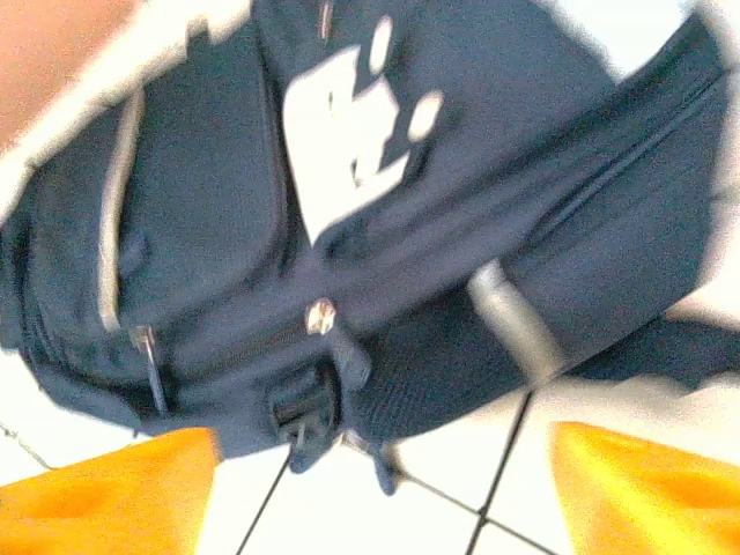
Query: the depth at the spot at pixel (x=406, y=368)? Tell me briefly.
Result: Its depth is about 8 inches.
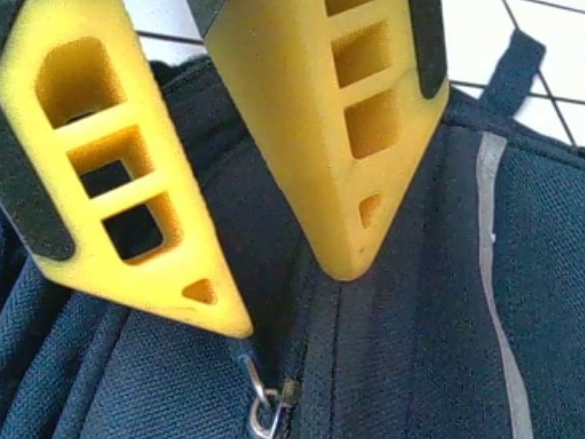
Query: the depth at the spot at pixel (x=148, y=28)? Tell me briefly.
Result: Its depth is about 12 inches.
